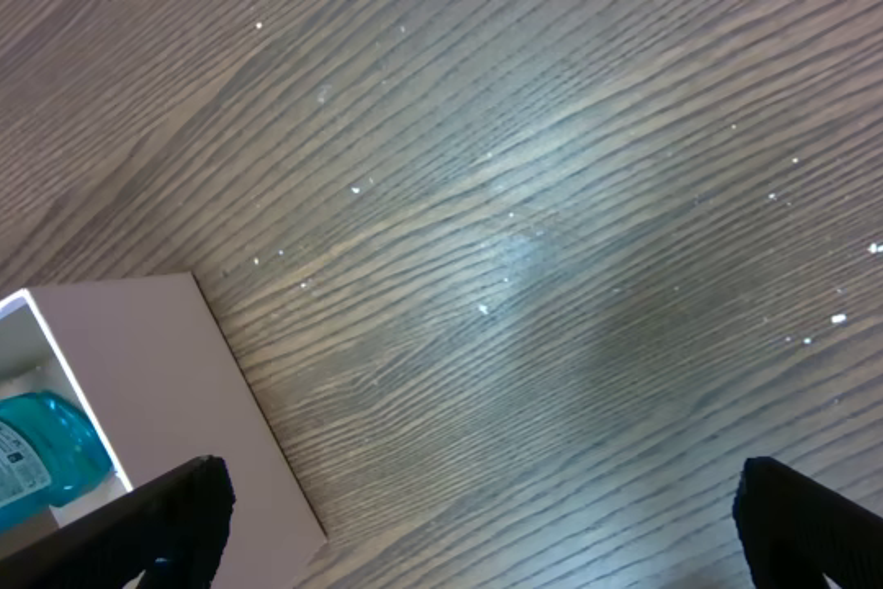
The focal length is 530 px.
(1) Fingertips to the bottle, what's the distance?
Solution: 34.6 cm in a straight line.
